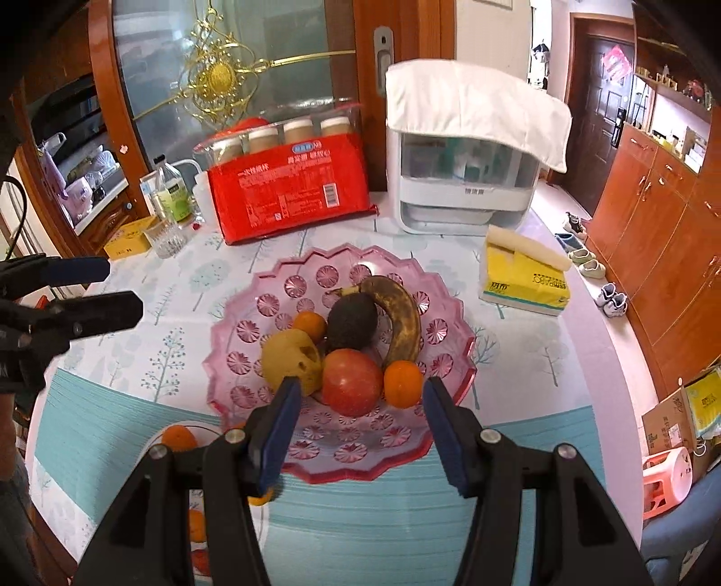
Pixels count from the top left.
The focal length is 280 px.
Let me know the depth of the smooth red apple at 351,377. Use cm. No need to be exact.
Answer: 24 cm
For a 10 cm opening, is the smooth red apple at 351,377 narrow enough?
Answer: Yes
